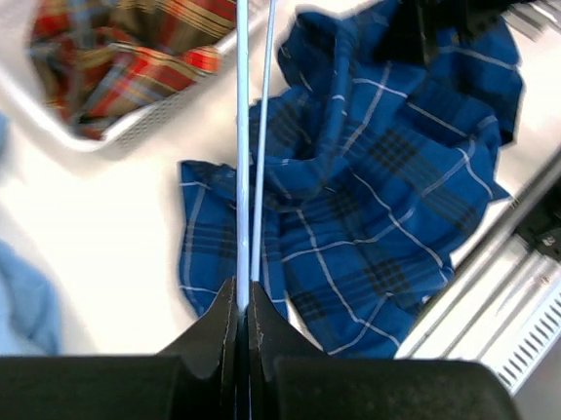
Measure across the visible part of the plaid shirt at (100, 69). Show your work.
Physical size ≈ 20.8 cm
Edges: (36, 69), (217, 69)
Size in the image = 217 - 36 = 181 px
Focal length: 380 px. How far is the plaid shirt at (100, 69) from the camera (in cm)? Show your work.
Distance = focal length * physical size / size in the image = 380 * 20.8 / 181 = 43.7 cm
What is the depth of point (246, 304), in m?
0.109
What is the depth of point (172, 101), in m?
0.490
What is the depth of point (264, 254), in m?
0.441
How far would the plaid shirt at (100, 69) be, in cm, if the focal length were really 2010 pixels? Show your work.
Distance = focal length * physical size / size in the image = 2010 * 20.8 / 181 = 231.0 cm
